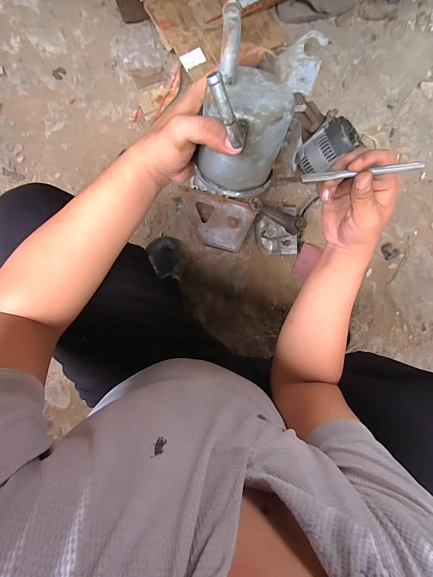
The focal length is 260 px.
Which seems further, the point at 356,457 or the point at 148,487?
the point at 356,457

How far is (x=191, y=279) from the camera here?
82.0 cm

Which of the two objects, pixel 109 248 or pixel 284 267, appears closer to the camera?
pixel 109 248

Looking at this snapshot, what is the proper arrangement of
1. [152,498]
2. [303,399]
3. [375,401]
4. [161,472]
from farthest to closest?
1. [375,401]
2. [303,399]
3. [161,472]
4. [152,498]

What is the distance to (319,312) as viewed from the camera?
0.409m

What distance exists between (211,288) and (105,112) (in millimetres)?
615

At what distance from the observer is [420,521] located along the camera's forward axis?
0.225m

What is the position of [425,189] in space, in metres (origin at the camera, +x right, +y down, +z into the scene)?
(0.664, -0.313, 0.866)

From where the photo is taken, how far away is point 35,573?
0.420ft

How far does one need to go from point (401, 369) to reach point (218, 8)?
1.013m

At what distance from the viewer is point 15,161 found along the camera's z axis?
2.521ft

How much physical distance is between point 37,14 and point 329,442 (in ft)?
4.070

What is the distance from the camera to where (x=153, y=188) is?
308 mm

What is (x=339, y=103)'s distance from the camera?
0.842m

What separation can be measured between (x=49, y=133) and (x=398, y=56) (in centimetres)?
107.6

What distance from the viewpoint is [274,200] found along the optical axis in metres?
0.849

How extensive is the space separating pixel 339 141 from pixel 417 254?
1.469 feet

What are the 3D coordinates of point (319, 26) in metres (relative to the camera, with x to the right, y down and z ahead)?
(0.306, -0.784, 0.820)

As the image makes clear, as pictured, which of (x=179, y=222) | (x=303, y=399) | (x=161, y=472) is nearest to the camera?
(x=161, y=472)

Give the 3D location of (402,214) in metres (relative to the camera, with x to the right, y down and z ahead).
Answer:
(0.598, -0.234, 0.874)

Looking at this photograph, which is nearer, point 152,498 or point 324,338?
point 152,498

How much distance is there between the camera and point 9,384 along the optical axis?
212 mm

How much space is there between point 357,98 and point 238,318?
0.771m
